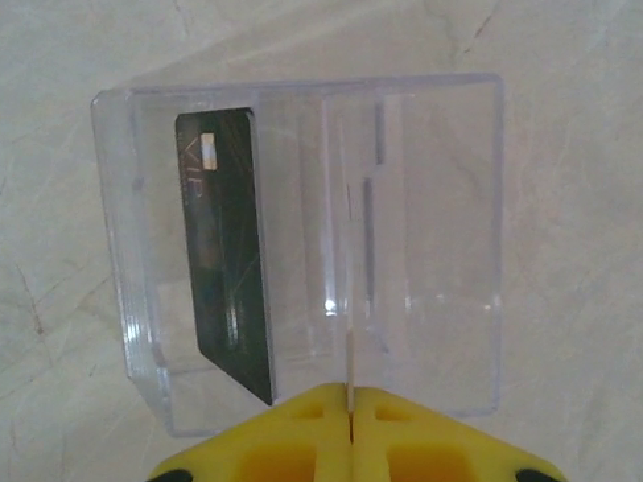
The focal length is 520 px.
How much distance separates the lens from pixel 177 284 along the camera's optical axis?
0.643 feet

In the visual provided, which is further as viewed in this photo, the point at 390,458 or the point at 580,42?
the point at 580,42

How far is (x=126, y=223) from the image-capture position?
0.188m

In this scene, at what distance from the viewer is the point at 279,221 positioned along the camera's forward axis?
19.8 cm

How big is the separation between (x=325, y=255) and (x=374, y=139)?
49 mm

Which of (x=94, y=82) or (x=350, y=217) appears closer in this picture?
(x=94, y=82)

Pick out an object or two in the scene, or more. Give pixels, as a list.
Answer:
- clear plastic box (429, 233)

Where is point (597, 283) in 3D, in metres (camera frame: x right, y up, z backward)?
(0.127, -0.020, -0.233)

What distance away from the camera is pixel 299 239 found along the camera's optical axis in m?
0.201

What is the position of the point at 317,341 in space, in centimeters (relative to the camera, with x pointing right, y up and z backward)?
(-0.1, -4.0, -21.2)

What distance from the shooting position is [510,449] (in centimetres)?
6.8

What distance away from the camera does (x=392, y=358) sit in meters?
0.220

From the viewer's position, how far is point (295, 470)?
2.85 inches

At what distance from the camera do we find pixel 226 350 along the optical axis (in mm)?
194

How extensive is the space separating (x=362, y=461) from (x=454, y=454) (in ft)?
0.043

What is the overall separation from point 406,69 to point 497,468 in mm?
162

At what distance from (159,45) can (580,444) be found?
0.846 feet

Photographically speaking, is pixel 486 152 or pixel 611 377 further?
pixel 611 377
